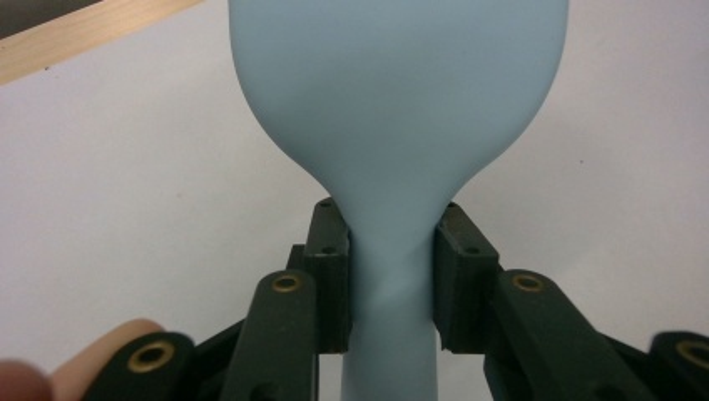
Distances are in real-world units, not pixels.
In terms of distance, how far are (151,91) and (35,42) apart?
15.4 centimetres

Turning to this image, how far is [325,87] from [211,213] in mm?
153

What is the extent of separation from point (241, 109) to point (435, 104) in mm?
196

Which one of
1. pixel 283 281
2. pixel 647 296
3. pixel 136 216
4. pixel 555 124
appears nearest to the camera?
pixel 283 281

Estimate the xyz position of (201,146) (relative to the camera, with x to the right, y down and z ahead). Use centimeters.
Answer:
(-9.5, -3.4, 22.7)

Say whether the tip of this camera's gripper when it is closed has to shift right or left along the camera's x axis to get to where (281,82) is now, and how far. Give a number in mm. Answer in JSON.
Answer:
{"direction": "left", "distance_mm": 25}

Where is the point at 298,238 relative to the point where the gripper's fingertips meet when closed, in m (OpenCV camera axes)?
(-0.040, 0.014, 0.083)

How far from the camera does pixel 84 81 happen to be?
0.26 m

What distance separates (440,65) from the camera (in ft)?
0.23

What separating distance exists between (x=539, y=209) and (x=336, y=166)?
161mm

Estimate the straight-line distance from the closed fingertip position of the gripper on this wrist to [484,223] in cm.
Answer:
10.4

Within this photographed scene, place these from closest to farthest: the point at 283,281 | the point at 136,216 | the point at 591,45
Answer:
1. the point at 283,281
2. the point at 136,216
3. the point at 591,45

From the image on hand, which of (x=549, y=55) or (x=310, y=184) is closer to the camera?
(x=549, y=55)

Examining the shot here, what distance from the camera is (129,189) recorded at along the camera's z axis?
21.3cm

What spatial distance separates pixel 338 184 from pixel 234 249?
0.13 meters

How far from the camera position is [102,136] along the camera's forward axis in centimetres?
23.3

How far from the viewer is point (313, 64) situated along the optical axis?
0.07 meters

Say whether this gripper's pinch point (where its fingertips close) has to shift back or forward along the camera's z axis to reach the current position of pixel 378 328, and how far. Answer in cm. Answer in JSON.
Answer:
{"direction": "back", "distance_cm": 3.0}

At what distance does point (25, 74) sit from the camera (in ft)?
0.92

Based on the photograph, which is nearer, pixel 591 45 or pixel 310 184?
pixel 310 184

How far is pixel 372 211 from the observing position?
0.269 feet

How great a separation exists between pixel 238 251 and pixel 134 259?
55 millimetres

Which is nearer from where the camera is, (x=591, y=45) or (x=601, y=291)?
(x=601, y=291)

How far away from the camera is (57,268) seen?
19.0 cm

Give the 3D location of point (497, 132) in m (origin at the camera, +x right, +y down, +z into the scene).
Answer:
(0.031, -0.014, 0.077)

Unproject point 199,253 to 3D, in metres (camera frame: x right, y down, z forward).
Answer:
(-0.082, 0.028, 0.193)

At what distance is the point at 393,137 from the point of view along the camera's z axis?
0.08 metres
